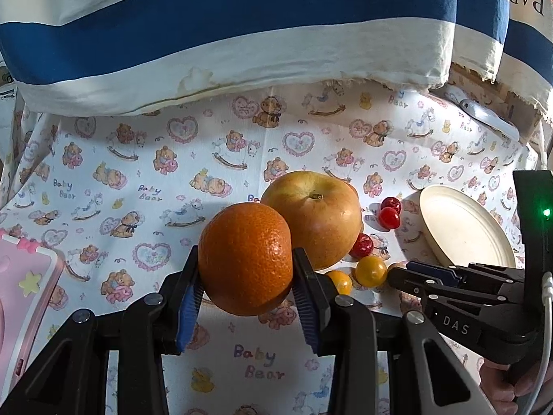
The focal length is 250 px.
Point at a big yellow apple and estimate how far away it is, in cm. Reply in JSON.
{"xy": [319, 207], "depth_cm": 16.4}
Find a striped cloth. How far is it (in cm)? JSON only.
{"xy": [106, 16], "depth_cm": 14.3}
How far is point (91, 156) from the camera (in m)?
0.267
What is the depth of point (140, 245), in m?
0.212
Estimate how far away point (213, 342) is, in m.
0.150
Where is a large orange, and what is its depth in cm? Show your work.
Position in the image: (245, 244)
Opposite edges: (198, 261), (292, 257)
Span in the image = sqrt((292 - 198)^2 + (261 - 257)^2) = 94 px
Physical span: about 3.7 cm
Distance = focal length * physical span / span in the image = 250 * 3.7 / 94 = 9.8 cm
